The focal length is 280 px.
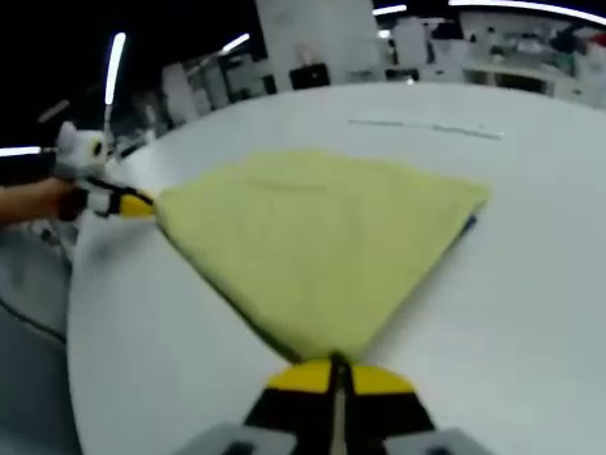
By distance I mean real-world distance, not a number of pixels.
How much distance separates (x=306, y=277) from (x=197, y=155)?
1.897 feet

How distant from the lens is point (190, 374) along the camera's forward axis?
0.138m

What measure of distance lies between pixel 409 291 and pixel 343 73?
9.875 feet

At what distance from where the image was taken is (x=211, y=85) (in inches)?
202.38

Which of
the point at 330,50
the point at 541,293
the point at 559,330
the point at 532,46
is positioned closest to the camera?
the point at 559,330

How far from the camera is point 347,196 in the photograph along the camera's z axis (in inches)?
9.57

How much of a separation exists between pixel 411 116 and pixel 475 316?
0.461 meters

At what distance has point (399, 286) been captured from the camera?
0.141 meters

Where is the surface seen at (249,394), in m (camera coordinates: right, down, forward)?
(-0.030, 0.086, 0.121)

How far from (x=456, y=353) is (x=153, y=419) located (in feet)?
0.568

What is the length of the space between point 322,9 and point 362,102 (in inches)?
96.85

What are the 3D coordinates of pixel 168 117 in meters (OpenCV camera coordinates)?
(-2.859, -2.275, 4.918)

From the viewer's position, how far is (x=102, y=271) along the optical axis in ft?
0.916

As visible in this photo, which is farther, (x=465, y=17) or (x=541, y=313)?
(x=465, y=17)

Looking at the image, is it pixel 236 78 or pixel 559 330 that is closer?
pixel 559 330

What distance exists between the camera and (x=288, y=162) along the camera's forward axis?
14.41 inches

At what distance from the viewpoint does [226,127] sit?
3.010 ft

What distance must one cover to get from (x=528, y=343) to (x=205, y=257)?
0.788 ft

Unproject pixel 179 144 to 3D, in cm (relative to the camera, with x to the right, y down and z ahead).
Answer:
(-48.2, -31.9, 94.4)

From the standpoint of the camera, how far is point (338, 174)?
0.294 m

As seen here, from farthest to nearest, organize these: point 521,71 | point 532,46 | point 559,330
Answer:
point 532,46
point 521,71
point 559,330

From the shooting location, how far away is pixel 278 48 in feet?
9.093

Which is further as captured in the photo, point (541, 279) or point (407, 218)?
point (407, 218)
